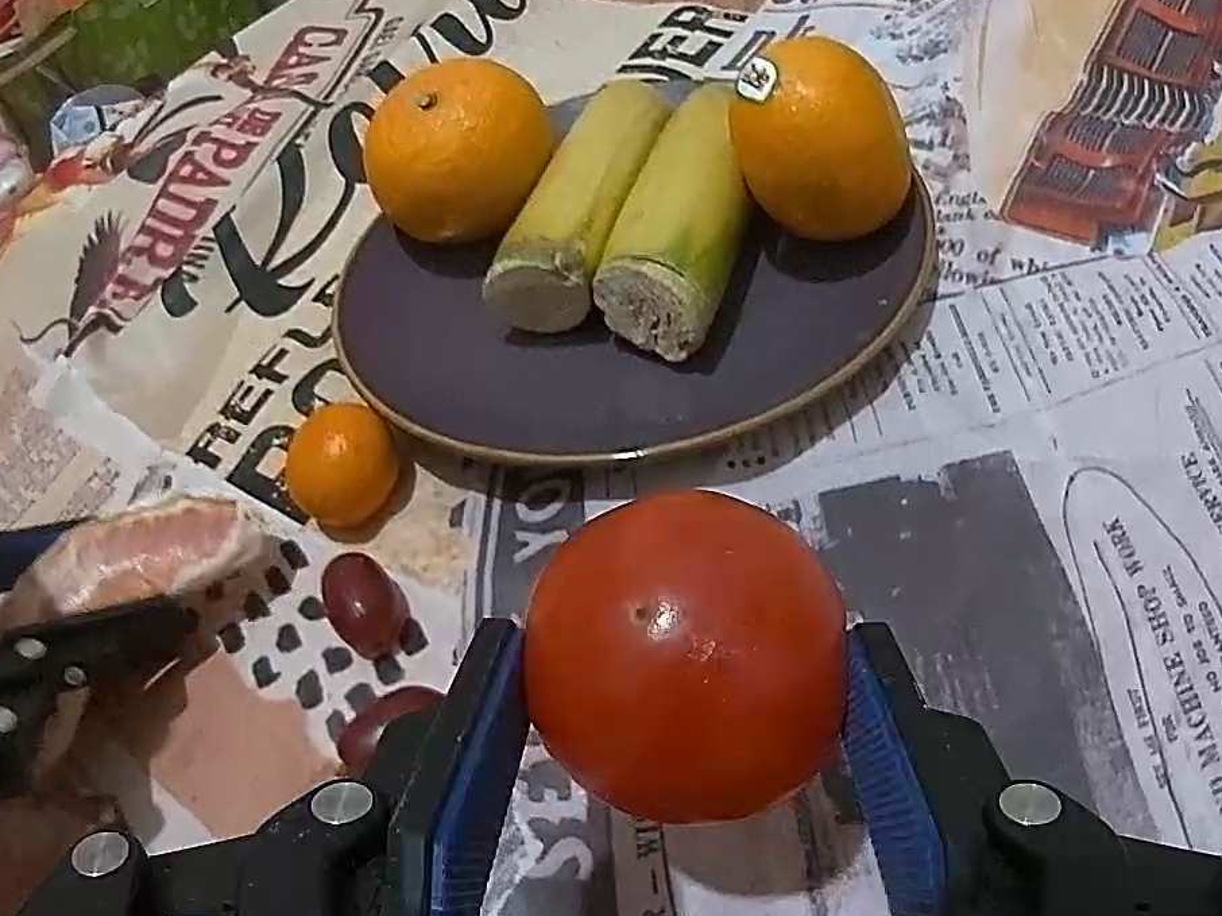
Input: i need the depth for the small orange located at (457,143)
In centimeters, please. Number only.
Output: 24.9
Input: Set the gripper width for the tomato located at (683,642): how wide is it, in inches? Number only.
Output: 1.7
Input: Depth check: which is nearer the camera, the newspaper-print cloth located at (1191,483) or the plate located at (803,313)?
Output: newspaper-print cloth
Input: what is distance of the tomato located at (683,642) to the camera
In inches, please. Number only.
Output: 4.0
